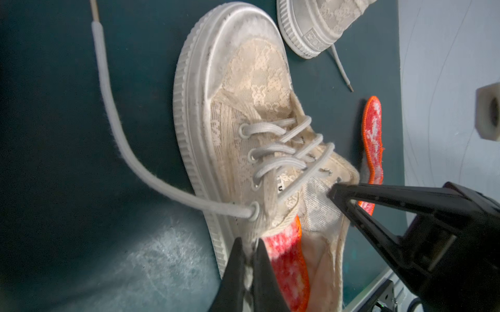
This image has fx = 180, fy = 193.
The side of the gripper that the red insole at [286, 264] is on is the right.
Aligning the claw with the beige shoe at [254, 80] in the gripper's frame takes 0 centimetres right and 7 centimetres up.
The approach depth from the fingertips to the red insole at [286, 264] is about 2 centimetres.
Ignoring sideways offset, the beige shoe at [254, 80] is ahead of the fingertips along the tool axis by 8 centimetres.
